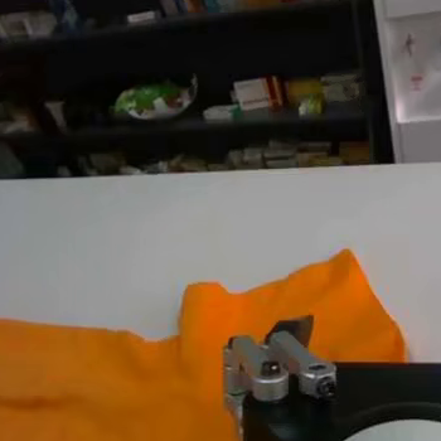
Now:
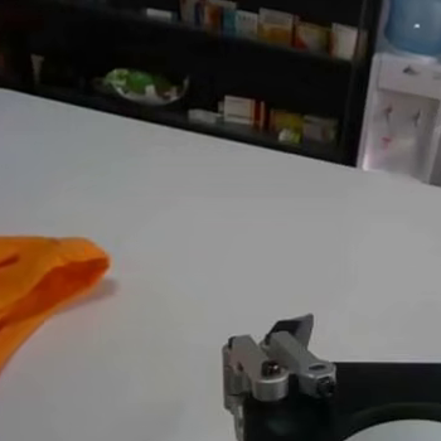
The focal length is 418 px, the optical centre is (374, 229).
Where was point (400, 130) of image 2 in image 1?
[429, 62]
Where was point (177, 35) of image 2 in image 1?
[164, 35]
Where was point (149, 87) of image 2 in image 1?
[157, 101]
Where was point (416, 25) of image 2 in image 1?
out of view
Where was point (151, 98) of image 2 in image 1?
[163, 112]
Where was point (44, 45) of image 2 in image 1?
[61, 89]
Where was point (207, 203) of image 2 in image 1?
[107, 314]
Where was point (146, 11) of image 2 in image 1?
[128, 20]
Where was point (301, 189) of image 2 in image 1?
[253, 238]
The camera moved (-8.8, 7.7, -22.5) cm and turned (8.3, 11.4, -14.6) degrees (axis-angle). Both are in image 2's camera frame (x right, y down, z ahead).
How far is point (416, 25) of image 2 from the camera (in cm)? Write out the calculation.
Match in image 1: out of view, so can't triangulate
Depth ≈ 145.8 cm
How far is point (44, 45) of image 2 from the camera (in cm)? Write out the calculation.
Match in image 1: (61, 89)
Lens distortion: small
Without the rotation = (61, 89) rotated by (-8.3, -11.4, 14.6) degrees = (-21, 41)
Disparity in x = -21 − 44 = -65 px
Pixels from centre = -21 − 374 = -395 px
Depth = (focal length × move right − pixels from centre × move ahead) ÷ disparity = (418 × (-8.8) − (-395) × (-22.5)) ÷ (-65) = (-3678.4 − 8887.5) ÷ (-65) = -12565.9 ÷ (-65) = 193.3 cm
